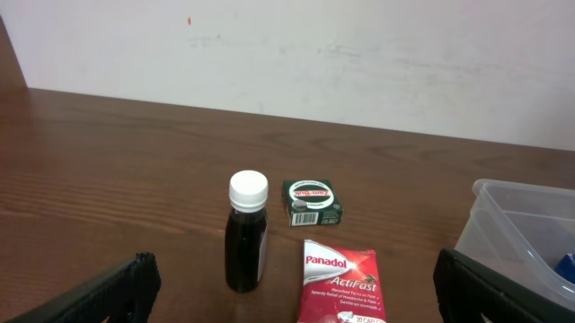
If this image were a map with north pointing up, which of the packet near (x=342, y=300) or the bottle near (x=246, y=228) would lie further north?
The bottle
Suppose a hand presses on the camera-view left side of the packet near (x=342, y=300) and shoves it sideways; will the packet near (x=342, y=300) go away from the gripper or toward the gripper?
Away from the gripper
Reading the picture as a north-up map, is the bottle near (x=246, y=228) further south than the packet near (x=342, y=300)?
No
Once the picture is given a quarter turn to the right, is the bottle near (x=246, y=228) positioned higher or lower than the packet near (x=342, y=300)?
Higher
